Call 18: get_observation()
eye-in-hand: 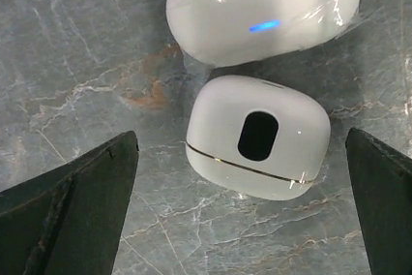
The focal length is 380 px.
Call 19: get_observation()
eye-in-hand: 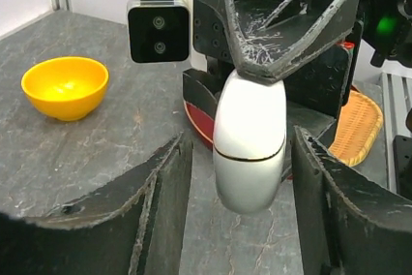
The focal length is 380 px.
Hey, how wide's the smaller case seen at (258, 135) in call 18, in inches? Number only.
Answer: 2.0
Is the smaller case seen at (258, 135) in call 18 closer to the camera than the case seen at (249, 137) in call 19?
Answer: no
